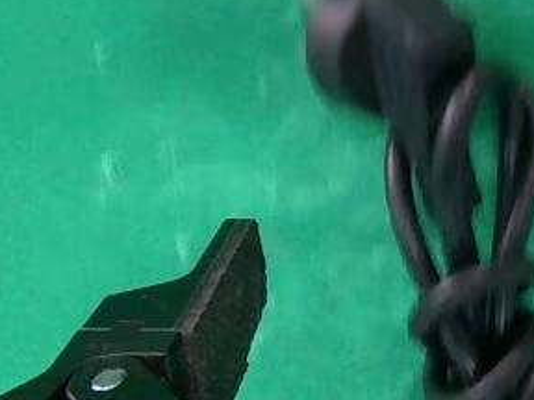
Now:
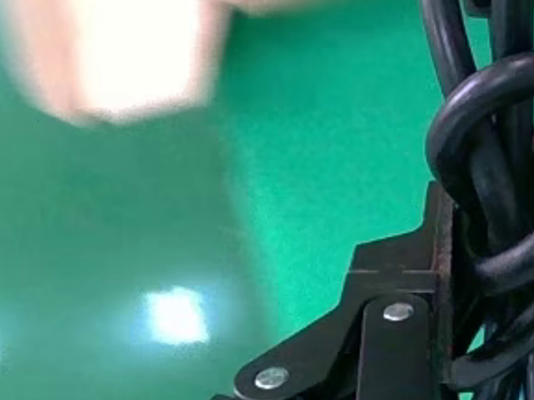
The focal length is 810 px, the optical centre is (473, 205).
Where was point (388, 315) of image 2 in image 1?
on the gripper
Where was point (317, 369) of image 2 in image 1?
on the gripper
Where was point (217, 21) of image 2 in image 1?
out of view
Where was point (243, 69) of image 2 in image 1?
out of view
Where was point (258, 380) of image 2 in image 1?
on the gripper
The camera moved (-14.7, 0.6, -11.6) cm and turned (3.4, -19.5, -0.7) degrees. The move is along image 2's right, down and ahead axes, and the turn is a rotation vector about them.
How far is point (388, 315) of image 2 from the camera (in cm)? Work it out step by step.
Same point in image 1: it moves with the camera, so can't triangulate
Depth ≈ 11.9 cm
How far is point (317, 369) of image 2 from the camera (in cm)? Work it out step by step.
Same point in image 1: it moves with the camera, so can't triangulate
Depth ≈ 11.1 cm
